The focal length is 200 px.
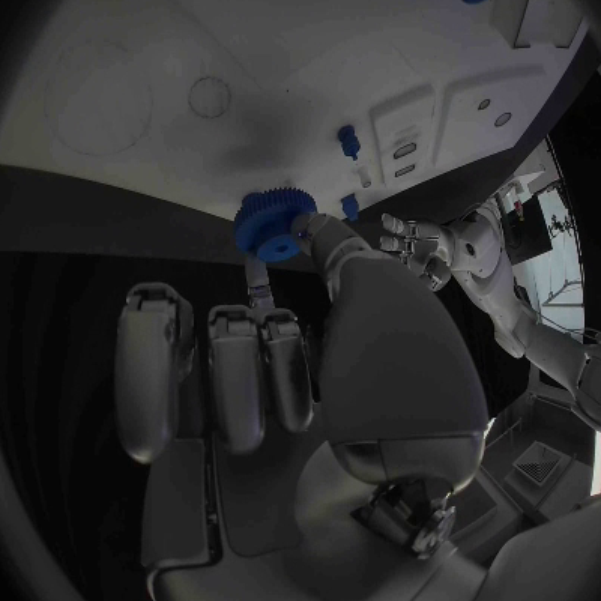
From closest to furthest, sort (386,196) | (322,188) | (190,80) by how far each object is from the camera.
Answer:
(190,80) → (322,188) → (386,196)

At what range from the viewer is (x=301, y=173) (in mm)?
179

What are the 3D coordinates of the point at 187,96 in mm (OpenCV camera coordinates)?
(-64, -87, 78)

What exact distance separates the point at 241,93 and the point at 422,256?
0.309m

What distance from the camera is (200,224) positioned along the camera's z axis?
0.205m

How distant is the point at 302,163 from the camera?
0.165 meters

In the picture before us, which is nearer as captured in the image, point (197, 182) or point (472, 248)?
point (197, 182)

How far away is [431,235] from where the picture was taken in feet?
0.906

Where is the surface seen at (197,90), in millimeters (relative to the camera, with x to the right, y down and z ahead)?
(-57, -88, 78)

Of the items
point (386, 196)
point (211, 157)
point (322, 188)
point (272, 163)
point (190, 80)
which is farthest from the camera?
point (386, 196)

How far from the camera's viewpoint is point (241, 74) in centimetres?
7.8

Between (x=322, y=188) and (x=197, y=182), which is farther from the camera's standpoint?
(x=322, y=188)

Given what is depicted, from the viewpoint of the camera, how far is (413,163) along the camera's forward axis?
182 millimetres

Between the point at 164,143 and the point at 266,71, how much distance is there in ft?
0.251

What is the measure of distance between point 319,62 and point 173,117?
0.286 feet

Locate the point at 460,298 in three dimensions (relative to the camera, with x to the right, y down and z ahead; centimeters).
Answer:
(98.2, 0.1, 100.7)

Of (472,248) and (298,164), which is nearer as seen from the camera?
(298,164)

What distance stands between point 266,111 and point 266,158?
1.64 inches

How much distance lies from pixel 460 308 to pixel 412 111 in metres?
1.265

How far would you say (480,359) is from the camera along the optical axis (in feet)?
3.126

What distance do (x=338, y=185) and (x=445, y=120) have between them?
12.9 centimetres

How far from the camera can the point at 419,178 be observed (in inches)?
9.01

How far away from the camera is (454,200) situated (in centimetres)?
35.9
